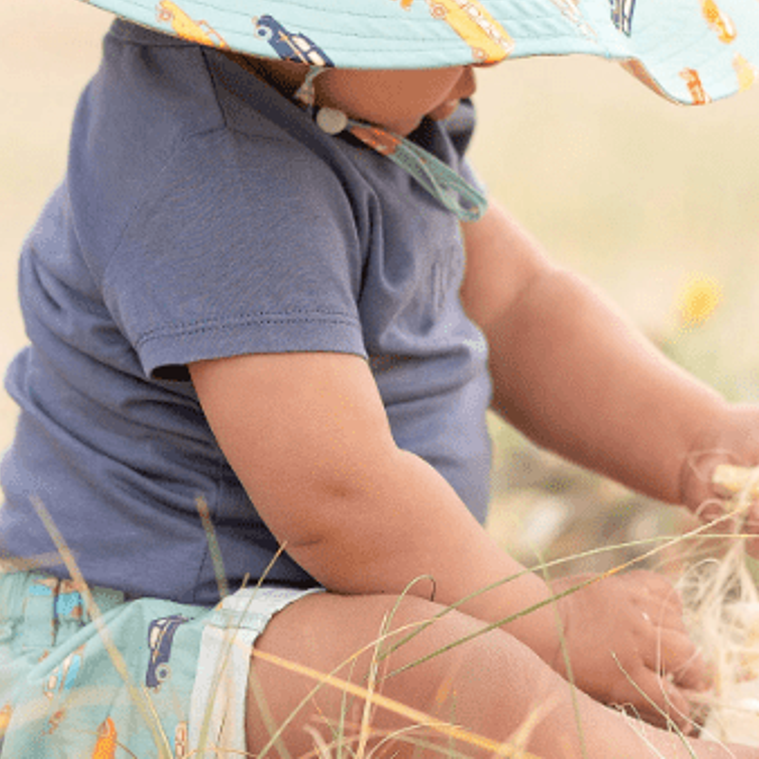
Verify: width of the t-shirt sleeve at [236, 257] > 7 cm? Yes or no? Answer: yes
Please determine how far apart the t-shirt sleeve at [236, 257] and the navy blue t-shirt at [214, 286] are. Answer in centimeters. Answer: 1.4
